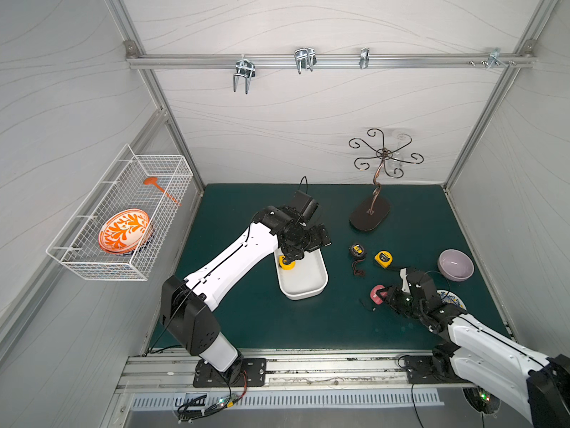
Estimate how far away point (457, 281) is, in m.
0.891
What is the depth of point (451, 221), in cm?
112.2
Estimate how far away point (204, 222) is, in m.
1.104
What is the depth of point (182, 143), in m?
1.045
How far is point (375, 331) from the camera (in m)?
0.828
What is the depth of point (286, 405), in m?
0.699
